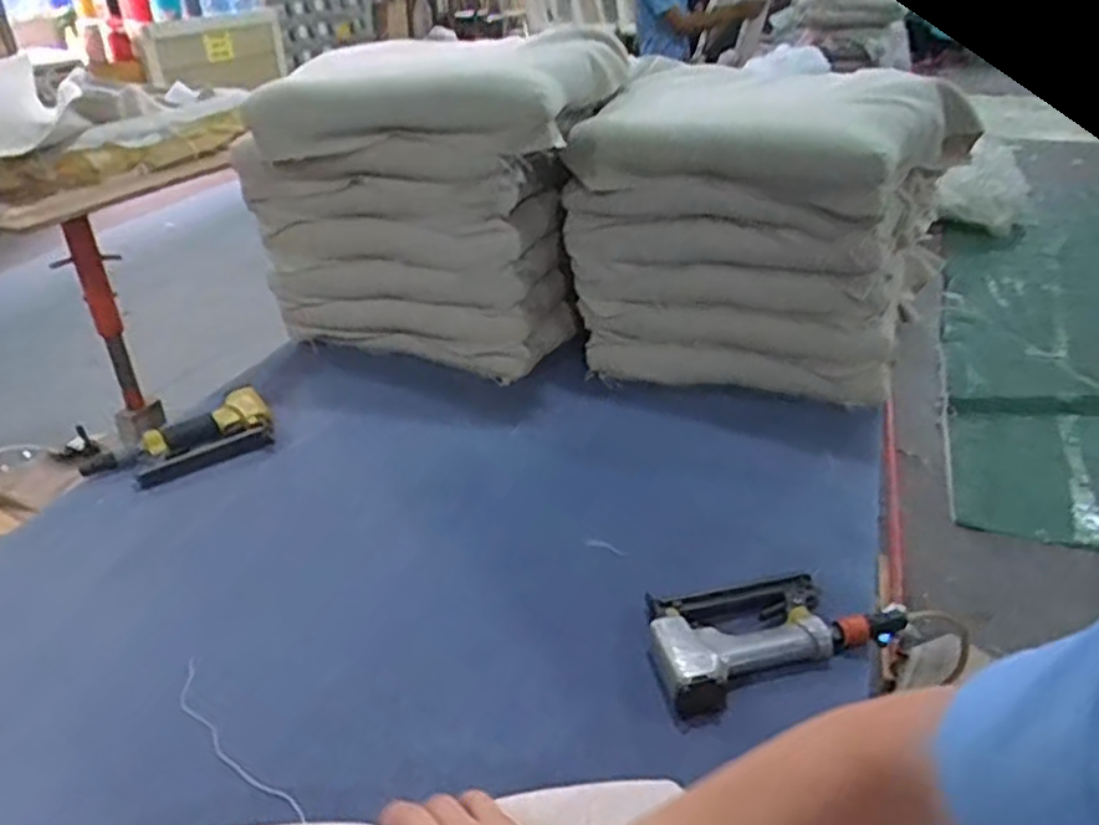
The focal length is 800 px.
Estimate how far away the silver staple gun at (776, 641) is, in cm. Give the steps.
Endpoints: (649, 658), (908, 621)
True size ≈ 26.3 cm
Size in the image = √((908 − 649)² + (658 − 621)²) = 262 px
Depth = focal length × true size ÷ size in the image = 800 × 26.3 ÷ 262 = 80.3 cm
